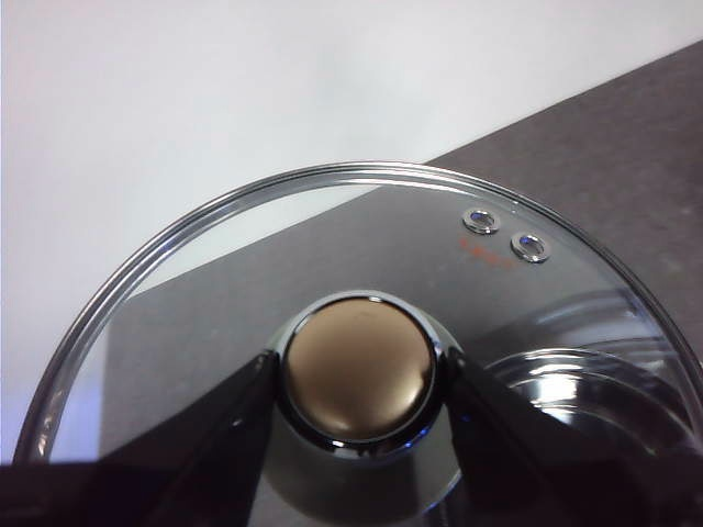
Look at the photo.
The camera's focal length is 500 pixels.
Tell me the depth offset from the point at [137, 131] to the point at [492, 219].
-17 inches
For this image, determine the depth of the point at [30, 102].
23 inches
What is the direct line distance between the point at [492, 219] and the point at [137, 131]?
23 inches
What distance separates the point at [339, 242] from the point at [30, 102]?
16 inches
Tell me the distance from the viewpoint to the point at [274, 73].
26 inches
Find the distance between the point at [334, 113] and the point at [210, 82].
7 inches
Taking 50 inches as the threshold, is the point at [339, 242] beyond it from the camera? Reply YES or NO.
NO
